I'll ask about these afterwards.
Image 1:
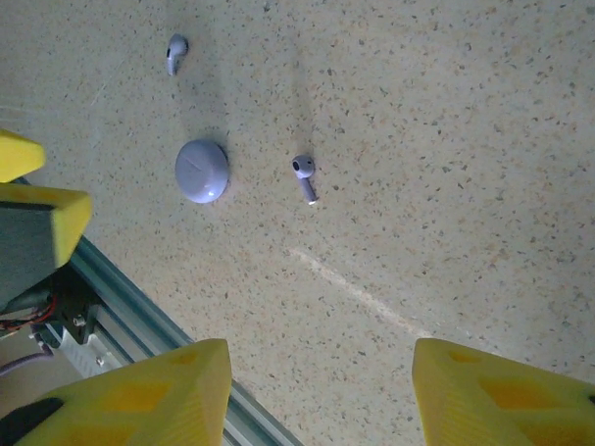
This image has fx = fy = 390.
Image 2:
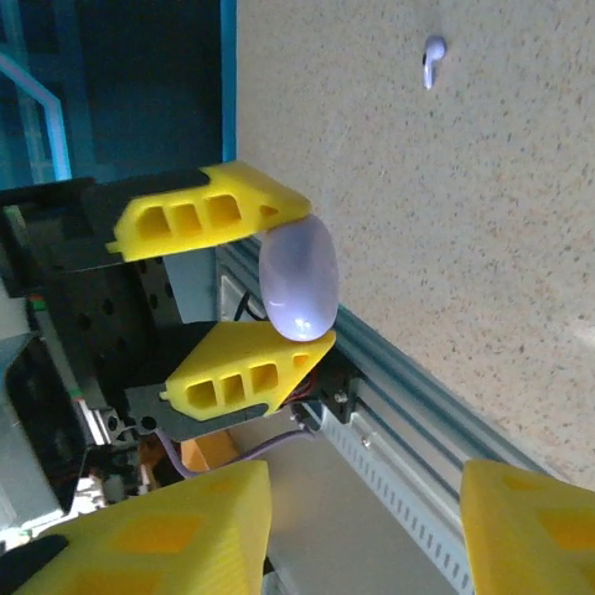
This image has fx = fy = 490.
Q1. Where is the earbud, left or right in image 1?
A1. Left

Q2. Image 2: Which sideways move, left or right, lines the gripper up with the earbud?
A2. Right

